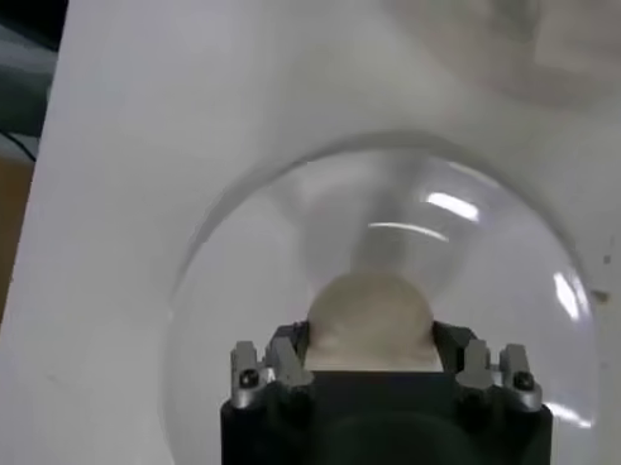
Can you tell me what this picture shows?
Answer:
A dark gripper with metal parts on its fingers holds a pale, rounded object over a clear, shiny round dish on a white surface.
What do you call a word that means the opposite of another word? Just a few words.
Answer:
An antonym
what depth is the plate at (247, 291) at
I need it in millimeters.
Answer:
Around 309 millimetres.
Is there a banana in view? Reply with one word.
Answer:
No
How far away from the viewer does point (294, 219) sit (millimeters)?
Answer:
Estimated at 304 millimetres.
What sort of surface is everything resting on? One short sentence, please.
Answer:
It is a plain white surface, like a tabletop.
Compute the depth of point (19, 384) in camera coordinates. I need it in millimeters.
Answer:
That's 323 millimetres.
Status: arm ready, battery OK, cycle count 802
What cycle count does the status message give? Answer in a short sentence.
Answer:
The cycle count is 802.
